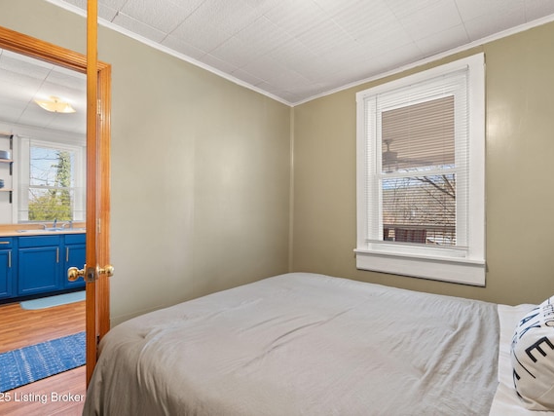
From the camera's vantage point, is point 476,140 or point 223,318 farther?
point 476,140

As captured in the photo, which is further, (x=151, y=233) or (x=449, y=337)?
(x=151, y=233)

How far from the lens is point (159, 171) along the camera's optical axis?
2339mm

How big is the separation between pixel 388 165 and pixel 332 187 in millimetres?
644

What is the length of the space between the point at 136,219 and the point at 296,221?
1.84m

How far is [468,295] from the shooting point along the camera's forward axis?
221 cm

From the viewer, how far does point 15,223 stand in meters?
4.55

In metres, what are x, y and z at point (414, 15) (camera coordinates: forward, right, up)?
(1.91, 0.95, 1.34)

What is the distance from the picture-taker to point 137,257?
2.22 metres

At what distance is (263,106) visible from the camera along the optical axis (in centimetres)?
320

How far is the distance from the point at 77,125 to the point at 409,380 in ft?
18.3

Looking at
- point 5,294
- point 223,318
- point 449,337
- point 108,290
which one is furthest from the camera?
point 5,294

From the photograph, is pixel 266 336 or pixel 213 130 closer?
pixel 266 336

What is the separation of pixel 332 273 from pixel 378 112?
5.79ft

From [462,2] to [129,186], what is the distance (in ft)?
8.65

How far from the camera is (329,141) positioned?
314 cm

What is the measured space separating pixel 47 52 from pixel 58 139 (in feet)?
12.9

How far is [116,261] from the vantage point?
2.11 meters

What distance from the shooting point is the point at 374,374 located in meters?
1.02

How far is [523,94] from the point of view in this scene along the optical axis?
1.99 m

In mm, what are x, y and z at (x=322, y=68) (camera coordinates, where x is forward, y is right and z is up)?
(2656, 440, 1328)

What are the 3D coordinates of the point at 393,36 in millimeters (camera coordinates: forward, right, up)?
(2142, 909, 1329)

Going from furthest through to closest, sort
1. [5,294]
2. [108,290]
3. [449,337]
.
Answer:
[5,294]
[108,290]
[449,337]
